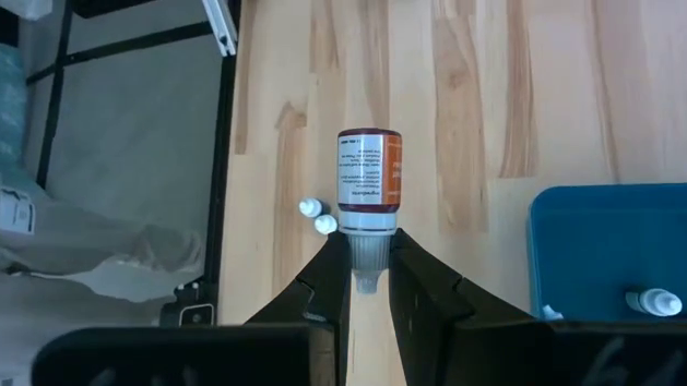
Tell me the distance from the camera to the surface at (306, 250). A rough figure will do. Answer in a sentence.

I'd estimate 36 centimeters.

Distance, the bench located at (473, 86) to the blue tray located at (605, 249)? A rough figure will do. Tell me briefly.

Approximately 18 centimeters.

what is distance between the surface at (221, 179) and the surface at (126, 120)
A rough figure will do. Tell me briefly.

Around 150 centimeters.

